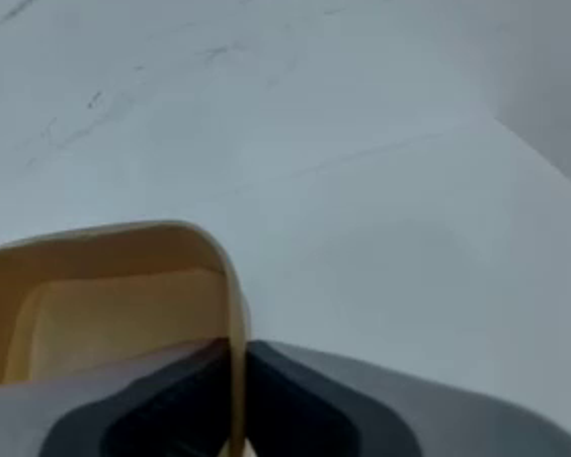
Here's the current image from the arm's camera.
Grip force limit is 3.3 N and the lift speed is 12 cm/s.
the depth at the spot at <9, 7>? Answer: 19.8 cm
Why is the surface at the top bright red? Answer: It isn't red; the surface is a pale whitish grey with faint dark streaks.
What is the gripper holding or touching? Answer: It is gripping the edge wall of a tan, open container.
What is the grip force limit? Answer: The grip force limit is 3.3 N.
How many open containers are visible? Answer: Just one.
